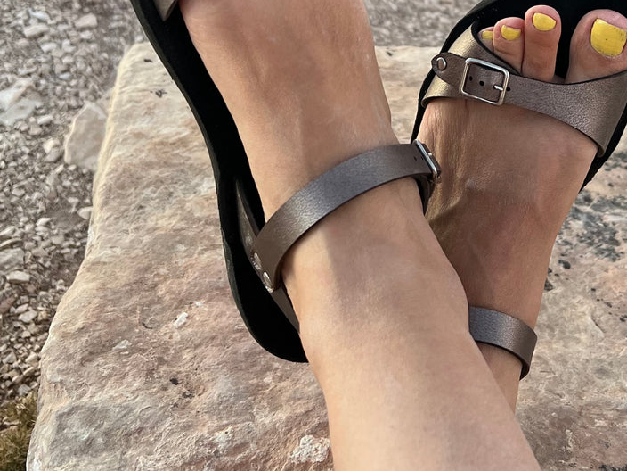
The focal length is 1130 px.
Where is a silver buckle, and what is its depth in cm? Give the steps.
Location: (495, 87)
Opposite edges: (465, 67), (506, 95)
Size in the image = sqrt((506 - 465)**2 + (95 - 67)**2) = 50 px
Physical size ~ 2.2 cm
Depth = focal length * physical size / size in the image = 1130 * 2.2 / 50 = 49.7 cm
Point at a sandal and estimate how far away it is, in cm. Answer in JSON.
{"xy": [184, 63], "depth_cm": 48.0}
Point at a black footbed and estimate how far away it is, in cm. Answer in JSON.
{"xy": [175, 37], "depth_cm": 47.9}
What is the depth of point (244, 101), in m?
0.46
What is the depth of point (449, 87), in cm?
51.9
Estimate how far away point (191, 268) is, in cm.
51.4
